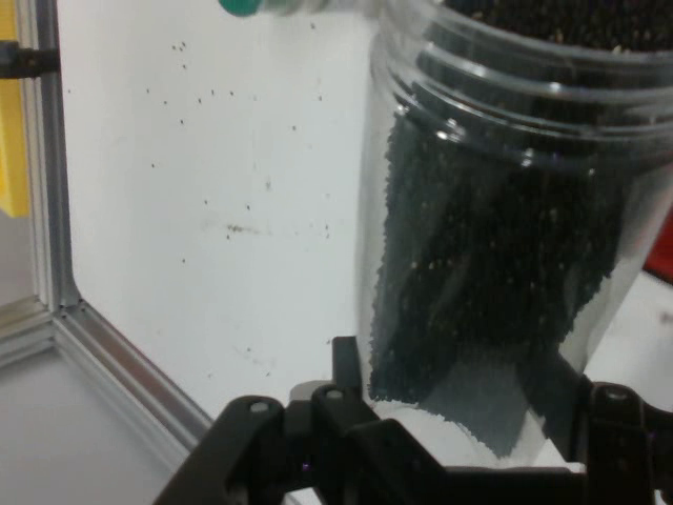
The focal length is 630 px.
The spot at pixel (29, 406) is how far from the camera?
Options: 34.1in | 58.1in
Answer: 34.1in
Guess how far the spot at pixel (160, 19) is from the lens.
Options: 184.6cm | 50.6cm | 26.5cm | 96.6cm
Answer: 50.6cm
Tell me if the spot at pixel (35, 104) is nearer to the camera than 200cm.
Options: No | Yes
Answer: Yes
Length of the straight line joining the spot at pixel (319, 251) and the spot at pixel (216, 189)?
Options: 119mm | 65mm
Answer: 119mm
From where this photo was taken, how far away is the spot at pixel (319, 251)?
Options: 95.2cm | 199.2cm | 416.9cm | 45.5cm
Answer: 45.5cm
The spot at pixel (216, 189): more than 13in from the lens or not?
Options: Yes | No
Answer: Yes
